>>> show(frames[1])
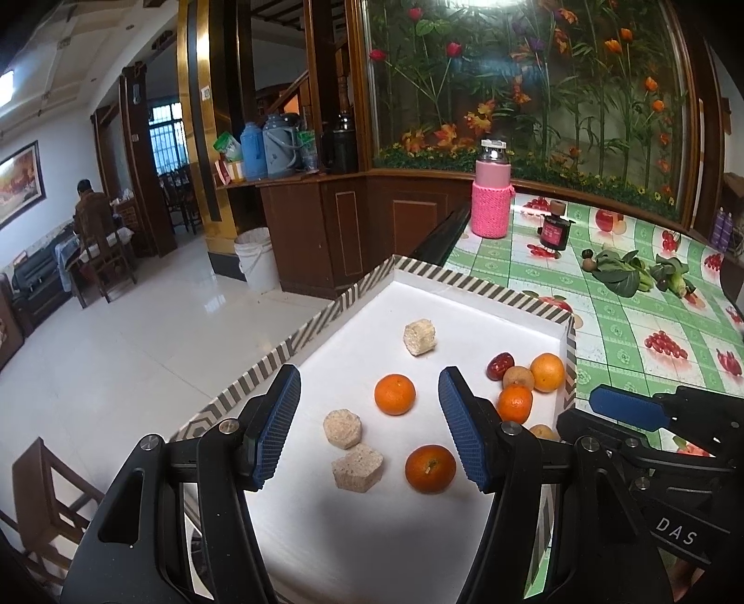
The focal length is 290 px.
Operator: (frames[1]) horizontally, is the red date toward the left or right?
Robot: right
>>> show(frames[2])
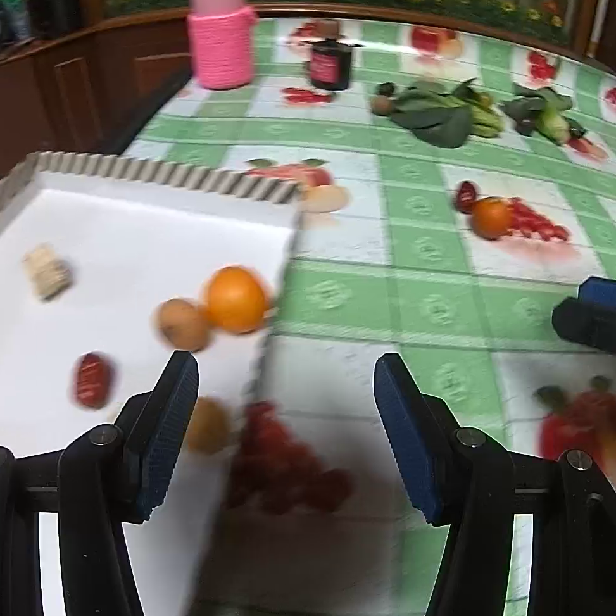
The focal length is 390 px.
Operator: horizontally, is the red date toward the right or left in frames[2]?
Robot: left
